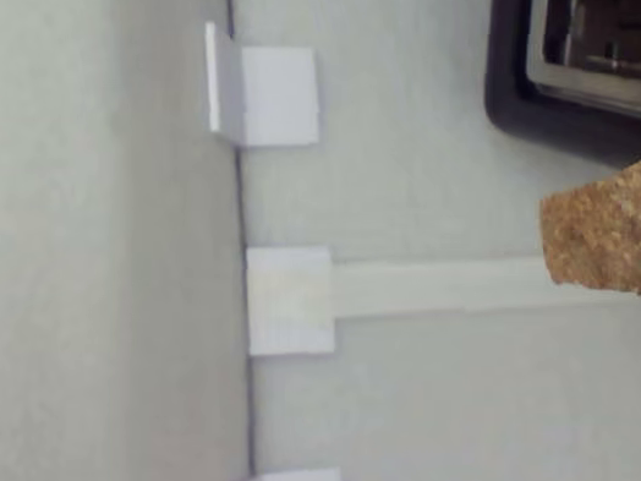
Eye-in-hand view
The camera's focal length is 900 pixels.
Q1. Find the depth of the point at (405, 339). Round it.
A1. about 0.67 metres

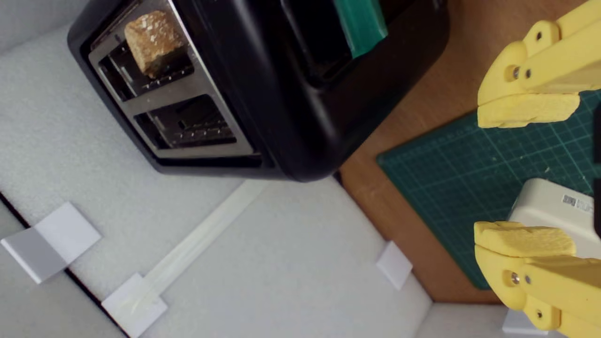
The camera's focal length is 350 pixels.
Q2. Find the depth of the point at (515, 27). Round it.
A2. about 0.40 metres

